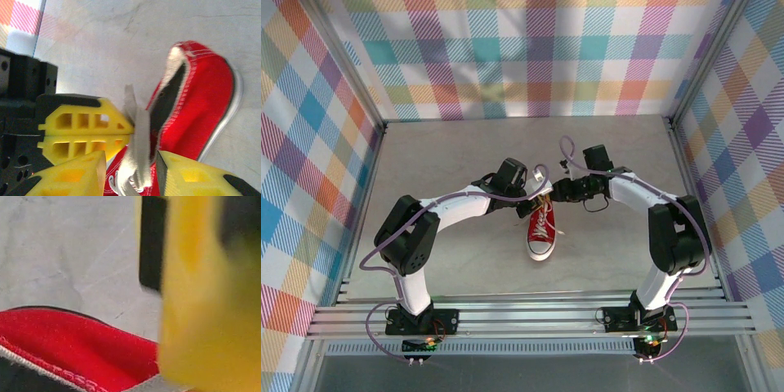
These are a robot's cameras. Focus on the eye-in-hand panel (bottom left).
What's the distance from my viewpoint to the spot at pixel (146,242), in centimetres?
8.2

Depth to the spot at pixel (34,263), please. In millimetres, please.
198

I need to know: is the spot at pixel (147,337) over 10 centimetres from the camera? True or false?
True.

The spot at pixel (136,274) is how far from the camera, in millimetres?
192

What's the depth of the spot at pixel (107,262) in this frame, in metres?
0.196

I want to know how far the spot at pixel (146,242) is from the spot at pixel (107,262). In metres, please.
0.114

